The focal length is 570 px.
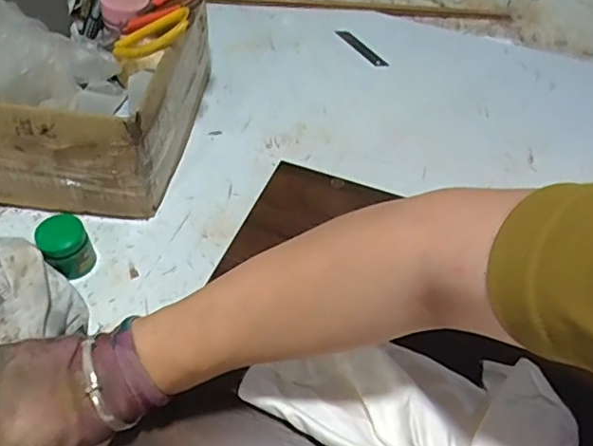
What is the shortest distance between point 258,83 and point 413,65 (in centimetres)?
20.5

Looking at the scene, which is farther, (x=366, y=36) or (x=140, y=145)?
(x=366, y=36)

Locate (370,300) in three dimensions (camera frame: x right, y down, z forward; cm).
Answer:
(3.9, 4.1, 30.5)

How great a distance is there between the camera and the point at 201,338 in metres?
0.34

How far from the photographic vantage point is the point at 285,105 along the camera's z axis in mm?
689

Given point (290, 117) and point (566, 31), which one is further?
point (566, 31)

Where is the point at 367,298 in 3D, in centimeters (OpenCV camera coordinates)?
(3.8, 4.0, 30.4)

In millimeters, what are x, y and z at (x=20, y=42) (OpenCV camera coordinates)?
(-227, -149, 471)

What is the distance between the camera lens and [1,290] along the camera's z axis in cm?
47.9

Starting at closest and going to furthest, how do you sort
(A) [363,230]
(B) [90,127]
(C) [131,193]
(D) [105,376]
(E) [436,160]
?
(A) [363,230]
(D) [105,376]
(B) [90,127]
(C) [131,193]
(E) [436,160]

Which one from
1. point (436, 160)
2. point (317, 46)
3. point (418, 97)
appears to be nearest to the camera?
point (436, 160)

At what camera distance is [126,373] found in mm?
349

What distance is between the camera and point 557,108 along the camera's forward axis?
2.151ft

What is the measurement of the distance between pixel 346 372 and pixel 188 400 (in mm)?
113

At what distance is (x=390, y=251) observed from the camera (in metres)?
0.29

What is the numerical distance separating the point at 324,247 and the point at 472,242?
7.9 cm

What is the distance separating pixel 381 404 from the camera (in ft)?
1.28

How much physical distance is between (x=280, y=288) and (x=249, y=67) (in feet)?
1.54

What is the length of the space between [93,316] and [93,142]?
0.15 meters

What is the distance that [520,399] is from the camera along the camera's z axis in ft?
1.27

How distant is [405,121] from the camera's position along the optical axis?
656 mm

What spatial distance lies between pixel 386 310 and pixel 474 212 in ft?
0.23

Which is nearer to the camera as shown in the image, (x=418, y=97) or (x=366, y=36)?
(x=418, y=97)
